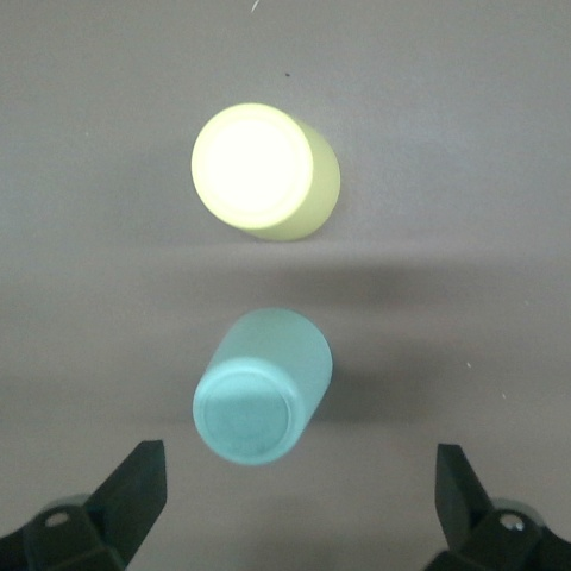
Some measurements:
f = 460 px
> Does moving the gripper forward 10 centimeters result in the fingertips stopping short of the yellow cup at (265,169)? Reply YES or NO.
NO
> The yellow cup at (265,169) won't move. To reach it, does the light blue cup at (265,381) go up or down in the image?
Up
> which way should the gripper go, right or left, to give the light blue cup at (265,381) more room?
Right
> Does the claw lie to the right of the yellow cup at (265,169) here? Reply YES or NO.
YES
